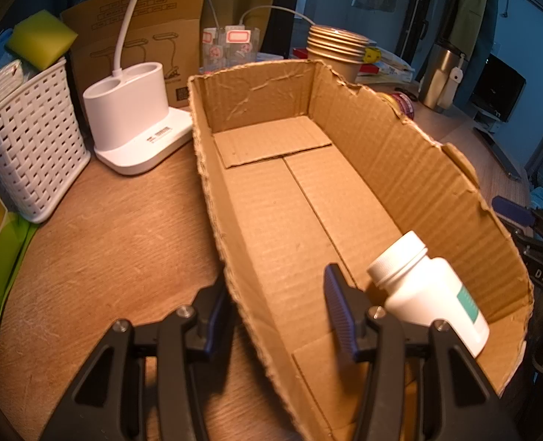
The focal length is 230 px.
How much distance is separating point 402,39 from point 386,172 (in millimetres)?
1148

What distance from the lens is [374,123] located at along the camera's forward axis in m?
0.147

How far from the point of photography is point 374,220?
157 mm

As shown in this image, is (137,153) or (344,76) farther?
(344,76)

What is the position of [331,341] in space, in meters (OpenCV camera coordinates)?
(0.032, 0.066, 0.107)

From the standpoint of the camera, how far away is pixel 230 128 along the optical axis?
0.677ft

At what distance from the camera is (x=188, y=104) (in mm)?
252

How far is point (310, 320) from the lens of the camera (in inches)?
4.49

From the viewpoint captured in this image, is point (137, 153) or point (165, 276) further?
point (137, 153)

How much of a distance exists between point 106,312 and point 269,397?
0.105m

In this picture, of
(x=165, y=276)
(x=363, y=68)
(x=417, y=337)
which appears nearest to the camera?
(x=417, y=337)

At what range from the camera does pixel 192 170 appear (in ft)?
0.581

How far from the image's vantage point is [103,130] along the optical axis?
153mm

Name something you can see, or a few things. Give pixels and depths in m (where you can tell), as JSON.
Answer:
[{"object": "torn cardboard box", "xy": [373, 151], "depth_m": 0.157}, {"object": "white pill bottle", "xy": [428, 288], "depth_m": 0.080}, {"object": "white woven basket", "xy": [33, 137]}]

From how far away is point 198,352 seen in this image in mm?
67

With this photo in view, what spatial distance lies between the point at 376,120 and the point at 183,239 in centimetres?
16.1

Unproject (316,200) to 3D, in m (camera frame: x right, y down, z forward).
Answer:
(0.033, -0.015, 0.165)

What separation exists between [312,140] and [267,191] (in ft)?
0.253
